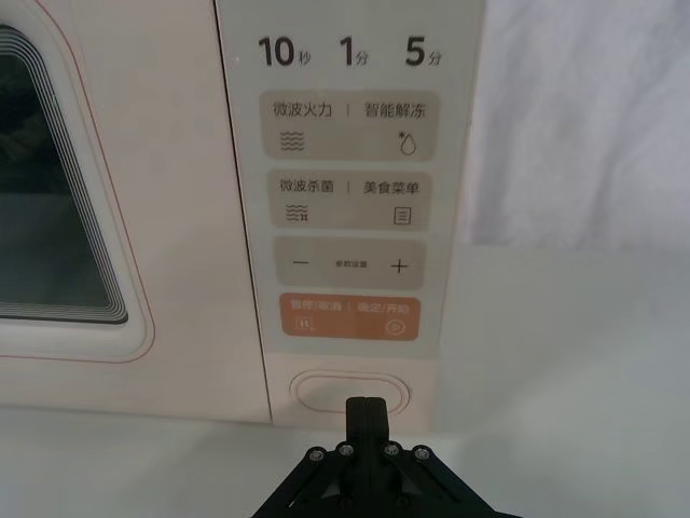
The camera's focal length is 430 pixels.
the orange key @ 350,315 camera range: 0.177 m.
